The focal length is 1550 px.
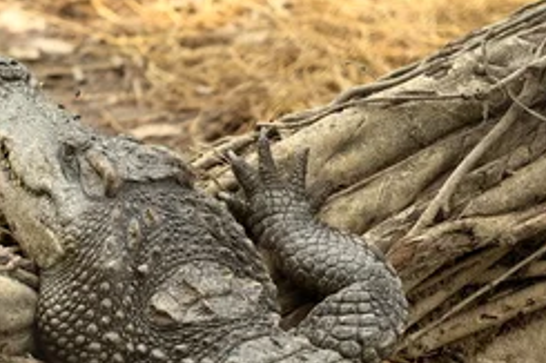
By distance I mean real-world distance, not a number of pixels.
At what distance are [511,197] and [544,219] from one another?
0.12 m

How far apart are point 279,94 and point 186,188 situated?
203 centimetres

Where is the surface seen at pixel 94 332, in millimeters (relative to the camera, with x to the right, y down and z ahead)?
(-428, 364, 3722)

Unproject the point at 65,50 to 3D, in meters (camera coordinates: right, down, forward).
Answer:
(-0.87, -0.55, 6.54)

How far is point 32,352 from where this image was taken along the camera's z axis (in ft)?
12.6

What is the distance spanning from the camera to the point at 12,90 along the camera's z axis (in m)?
4.19

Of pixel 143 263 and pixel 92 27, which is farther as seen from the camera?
pixel 92 27

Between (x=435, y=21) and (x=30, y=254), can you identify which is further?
(x=435, y=21)

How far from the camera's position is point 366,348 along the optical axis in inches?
154

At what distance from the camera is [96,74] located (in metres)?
6.39

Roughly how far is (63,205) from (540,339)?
1396 mm

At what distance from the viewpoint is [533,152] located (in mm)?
4239

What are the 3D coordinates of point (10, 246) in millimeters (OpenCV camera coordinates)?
(-685, 169, 4058)

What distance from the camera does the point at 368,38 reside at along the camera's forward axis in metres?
6.51

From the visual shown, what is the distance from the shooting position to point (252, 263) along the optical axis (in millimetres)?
3947

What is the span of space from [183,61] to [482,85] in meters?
2.46

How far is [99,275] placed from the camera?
375 centimetres

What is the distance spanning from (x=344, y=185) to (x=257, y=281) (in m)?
0.52

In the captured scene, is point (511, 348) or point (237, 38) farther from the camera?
point (237, 38)

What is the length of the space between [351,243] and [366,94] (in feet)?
1.62

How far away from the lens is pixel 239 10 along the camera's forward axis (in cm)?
685
